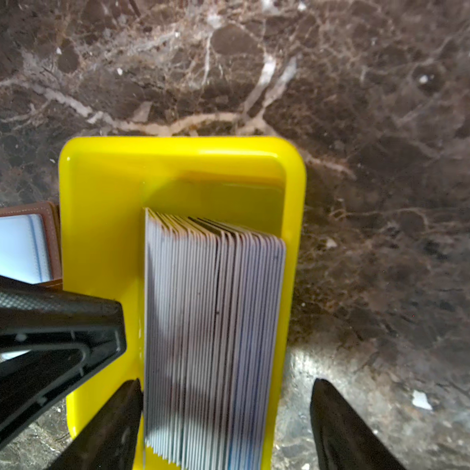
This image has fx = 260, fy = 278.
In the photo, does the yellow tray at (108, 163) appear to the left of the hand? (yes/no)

Yes

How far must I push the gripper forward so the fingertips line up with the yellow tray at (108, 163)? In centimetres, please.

5.1 cm

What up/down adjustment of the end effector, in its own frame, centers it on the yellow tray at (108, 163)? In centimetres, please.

Up by 6.6 cm

